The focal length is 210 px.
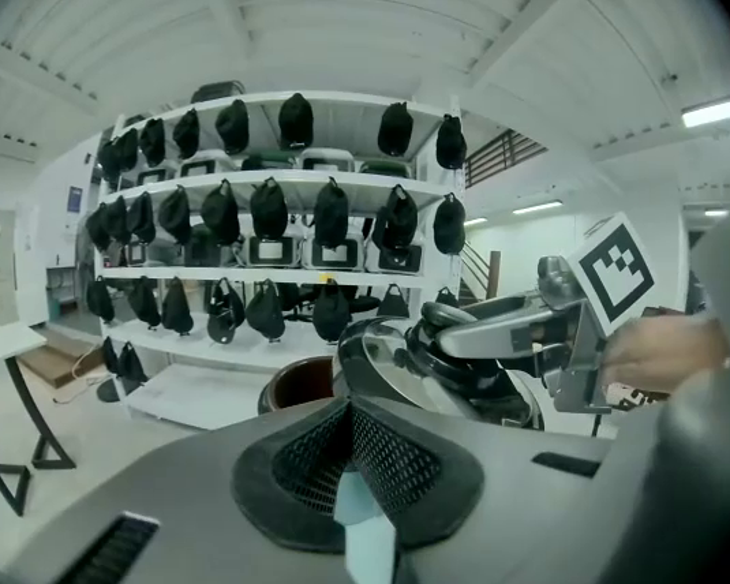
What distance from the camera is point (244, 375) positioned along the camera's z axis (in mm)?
1363

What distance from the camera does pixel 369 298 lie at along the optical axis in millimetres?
1946

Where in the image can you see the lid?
(382, 360)

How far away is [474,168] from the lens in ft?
13.037

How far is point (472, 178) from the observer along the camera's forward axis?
4.022m

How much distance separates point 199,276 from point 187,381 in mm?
1014

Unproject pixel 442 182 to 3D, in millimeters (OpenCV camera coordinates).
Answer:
(414, -574, 991)

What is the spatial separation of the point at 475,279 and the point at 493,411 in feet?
15.458

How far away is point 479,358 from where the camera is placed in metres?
0.157

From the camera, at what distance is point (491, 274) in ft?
11.646

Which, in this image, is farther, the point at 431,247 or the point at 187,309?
the point at 431,247

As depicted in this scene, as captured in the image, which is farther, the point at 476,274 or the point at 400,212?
the point at 476,274

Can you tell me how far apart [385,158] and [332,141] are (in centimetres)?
41.6

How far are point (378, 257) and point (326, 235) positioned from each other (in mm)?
343

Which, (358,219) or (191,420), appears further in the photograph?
(358,219)

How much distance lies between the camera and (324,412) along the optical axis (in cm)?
8.7

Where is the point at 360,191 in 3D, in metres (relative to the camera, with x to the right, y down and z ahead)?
(-0.014, -0.463, 0.901)

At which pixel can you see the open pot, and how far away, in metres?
(300, 384), 0.360 metres

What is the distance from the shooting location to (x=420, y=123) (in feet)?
2.948
